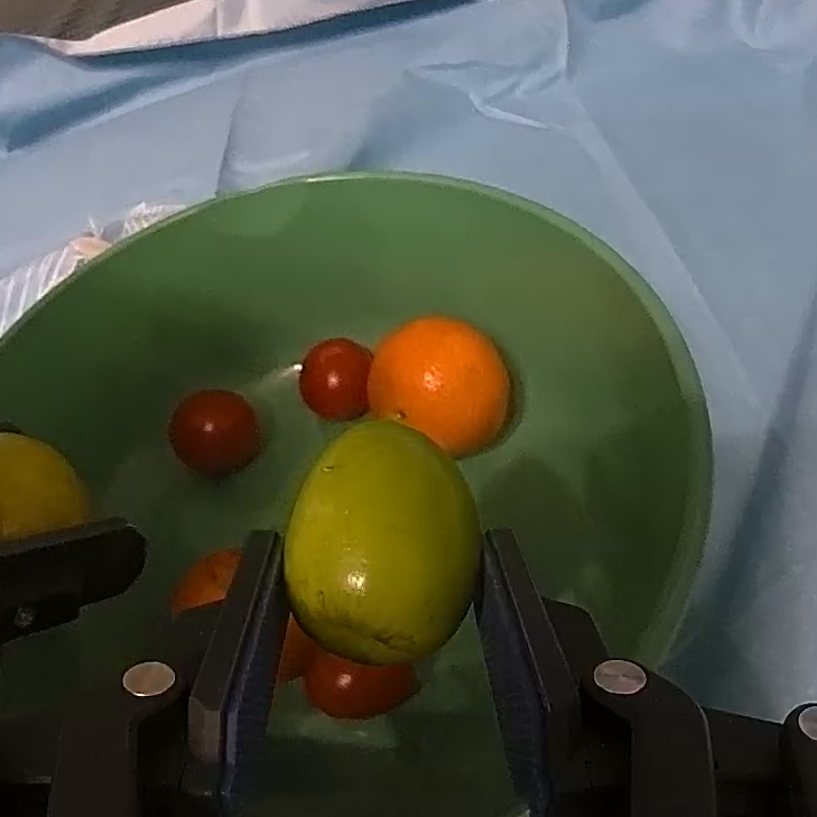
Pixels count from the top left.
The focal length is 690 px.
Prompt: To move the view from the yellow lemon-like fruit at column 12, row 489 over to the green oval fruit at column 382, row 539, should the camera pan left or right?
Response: right

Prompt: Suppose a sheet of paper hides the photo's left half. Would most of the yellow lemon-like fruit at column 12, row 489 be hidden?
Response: yes

